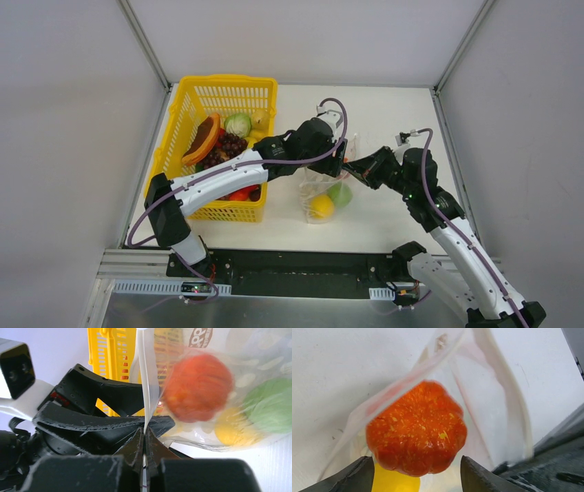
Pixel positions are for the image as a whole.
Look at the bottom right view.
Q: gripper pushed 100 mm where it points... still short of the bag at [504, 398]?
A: yes
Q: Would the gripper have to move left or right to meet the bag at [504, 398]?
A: right
